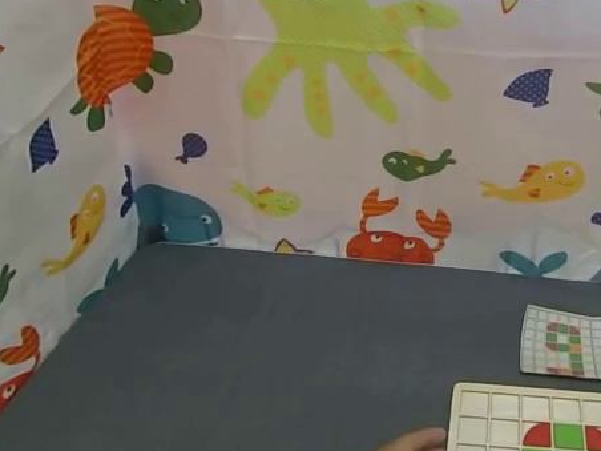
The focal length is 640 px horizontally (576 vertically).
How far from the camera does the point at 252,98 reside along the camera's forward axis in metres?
0.72

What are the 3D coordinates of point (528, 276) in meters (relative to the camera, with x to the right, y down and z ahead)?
(0.277, 0.073, 0.774)

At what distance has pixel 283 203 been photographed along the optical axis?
2.653 feet

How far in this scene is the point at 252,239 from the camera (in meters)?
0.86

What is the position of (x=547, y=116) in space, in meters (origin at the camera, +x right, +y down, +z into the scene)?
(0.249, -0.123, 0.623)

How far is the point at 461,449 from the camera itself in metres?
0.60

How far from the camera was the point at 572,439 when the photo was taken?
580 mm

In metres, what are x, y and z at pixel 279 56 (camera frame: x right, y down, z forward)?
(-0.023, -0.193, 0.673)

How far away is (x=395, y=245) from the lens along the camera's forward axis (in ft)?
2.63

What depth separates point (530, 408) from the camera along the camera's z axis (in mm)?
617

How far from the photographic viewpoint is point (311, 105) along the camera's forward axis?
0.70m

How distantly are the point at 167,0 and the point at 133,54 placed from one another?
0.306 ft

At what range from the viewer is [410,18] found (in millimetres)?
595
